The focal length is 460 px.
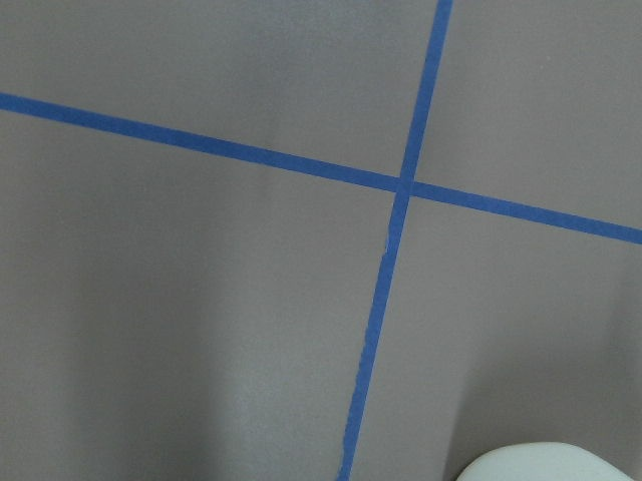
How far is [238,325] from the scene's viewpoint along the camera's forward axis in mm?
304

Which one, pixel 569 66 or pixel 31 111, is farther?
pixel 569 66

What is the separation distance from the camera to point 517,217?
0.316 metres

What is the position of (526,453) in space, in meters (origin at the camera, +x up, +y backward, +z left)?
(-0.148, -0.318, -0.140)

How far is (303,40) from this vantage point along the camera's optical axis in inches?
11.55

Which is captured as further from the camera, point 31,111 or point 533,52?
point 533,52

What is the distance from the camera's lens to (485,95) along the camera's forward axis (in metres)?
0.307

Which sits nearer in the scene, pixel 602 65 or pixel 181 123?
pixel 181 123

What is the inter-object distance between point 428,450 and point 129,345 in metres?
0.215

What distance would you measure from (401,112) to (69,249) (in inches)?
8.99

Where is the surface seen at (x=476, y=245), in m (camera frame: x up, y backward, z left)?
(-0.004, -0.315, -0.105)

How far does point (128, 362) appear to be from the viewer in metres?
0.299

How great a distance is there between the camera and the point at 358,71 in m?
0.298

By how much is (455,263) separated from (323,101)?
13.9 cm

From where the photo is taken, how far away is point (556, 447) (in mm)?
321

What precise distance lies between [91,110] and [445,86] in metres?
0.225

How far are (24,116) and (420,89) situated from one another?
24.8 cm

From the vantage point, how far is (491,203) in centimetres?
31.4

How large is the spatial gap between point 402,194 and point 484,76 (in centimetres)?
9.5

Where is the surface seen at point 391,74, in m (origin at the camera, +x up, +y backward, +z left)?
(0.107, -0.300, -0.045)

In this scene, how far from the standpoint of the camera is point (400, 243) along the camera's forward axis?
31.0 centimetres
